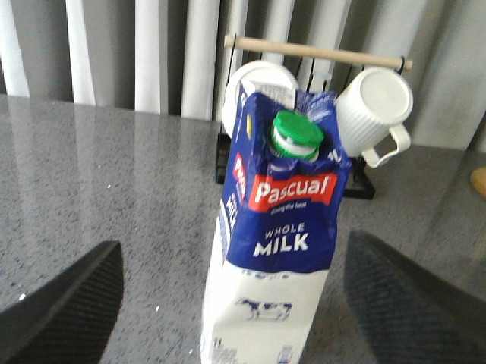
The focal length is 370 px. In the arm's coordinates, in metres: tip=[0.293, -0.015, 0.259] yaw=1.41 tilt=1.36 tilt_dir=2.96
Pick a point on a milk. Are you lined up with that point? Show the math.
Milk: at (277, 228)
Spot straight below the gripper: below the picture
Offset right in the picture ~ 0.030 m
Offset up in the picture ~ 0.084 m
Picture right, in the arm's axes = (cos(yaw), sin(yaw)) = (cos(1.41), sin(1.41)) = (0.160, 0.987)
Picture up, in the arm's axes = (-sin(yaw), cos(yaw)) = (-0.987, 0.160)
Move = offset right * picture right + offset up * picture up = 0.030 * (0.160, 0.987) + 0.084 * (-0.987, 0.160) = (-0.078, 0.043) m
Target = tip + move = (0.293, -0.015) + (-0.078, 0.043) = (0.215, 0.028) m
Distance to move = sqrt((-0.078)**2 + 0.043**2) = 0.089 m
Lined up (within 0.02 m)? 0.089 >= 0.02, so no
